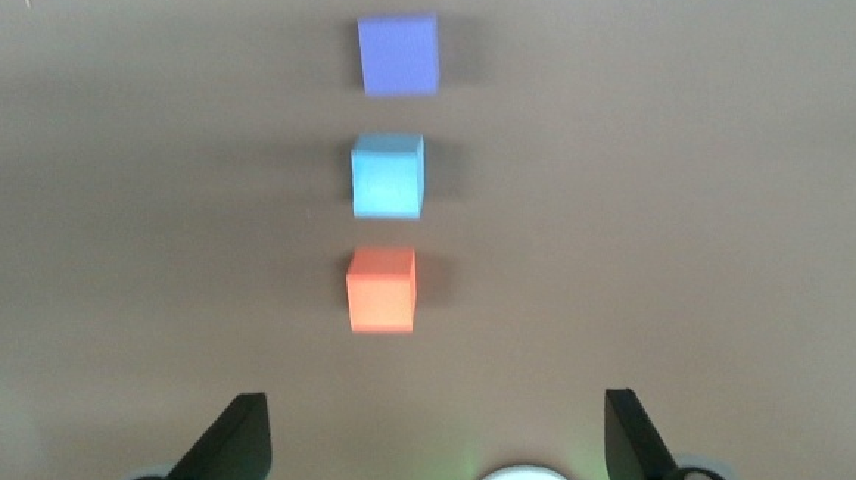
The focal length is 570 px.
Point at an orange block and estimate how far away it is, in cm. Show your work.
Position in the image: (382, 289)
Edges: (381, 248), (381, 333)
Apparent size = 333 − 248 = 85 px
Actual size ≈ 8.8 cm
Distance from the camera = focal length × actual size / apparent size = 570 × 8.8 / 85 = 59.0 cm
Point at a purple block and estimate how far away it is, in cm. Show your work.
Position in the image: (397, 55)
Edges: (396, 17), (402, 95)
Apparent size = √((402 − 396)² + (95 − 17)²) = 78 px
Actual size ≈ 6.4 cm
Distance from the camera = focal length × actual size / apparent size = 570 × 6.4 / 78 = 46.8 cm
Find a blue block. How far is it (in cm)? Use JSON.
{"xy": [388, 173], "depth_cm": 50.3}
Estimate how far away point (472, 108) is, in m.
0.550
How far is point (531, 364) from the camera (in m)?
0.668
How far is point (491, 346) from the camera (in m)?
0.659
